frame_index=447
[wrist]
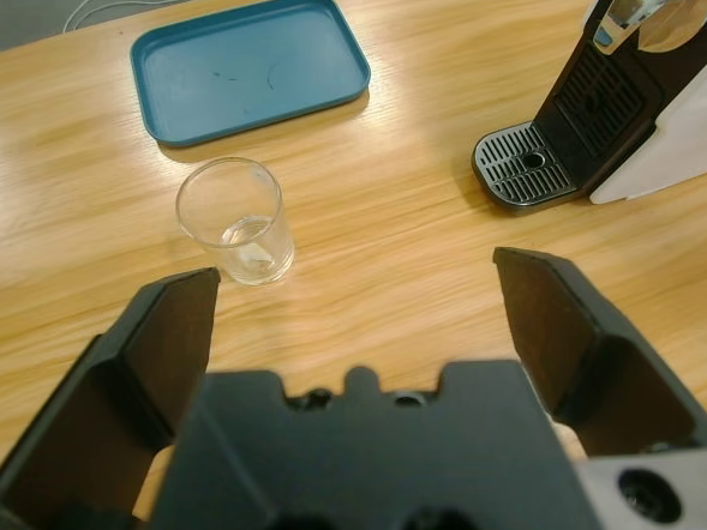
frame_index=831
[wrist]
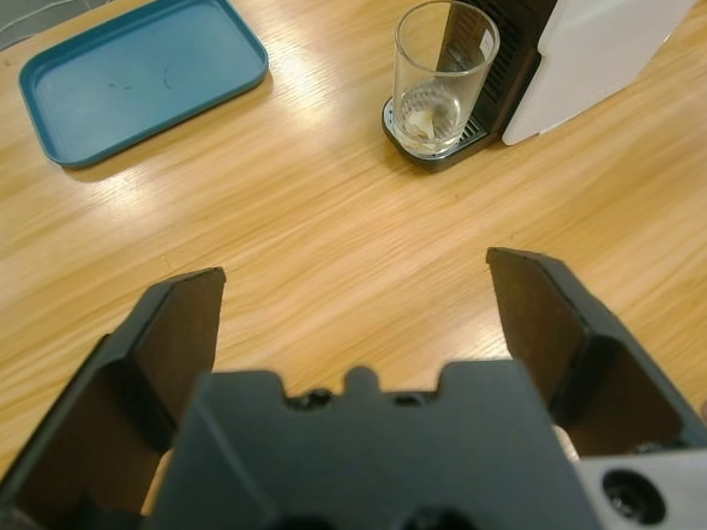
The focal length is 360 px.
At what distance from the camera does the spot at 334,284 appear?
Roughly 30.7 cm
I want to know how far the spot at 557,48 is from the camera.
Roughly 25.8 cm
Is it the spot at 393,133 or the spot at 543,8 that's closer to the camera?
The spot at 543,8
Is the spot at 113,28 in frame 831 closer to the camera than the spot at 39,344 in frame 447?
No
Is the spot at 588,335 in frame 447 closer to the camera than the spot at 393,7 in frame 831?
Yes
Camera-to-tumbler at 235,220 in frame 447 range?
Roughly 32.0 cm
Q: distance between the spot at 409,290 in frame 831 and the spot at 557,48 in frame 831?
Roughly 20.1 cm
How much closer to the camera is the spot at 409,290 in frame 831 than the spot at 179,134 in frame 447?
6.8 cm
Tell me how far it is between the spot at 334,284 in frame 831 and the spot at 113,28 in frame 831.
Roughly 38.9 cm
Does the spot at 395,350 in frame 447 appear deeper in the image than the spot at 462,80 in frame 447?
No
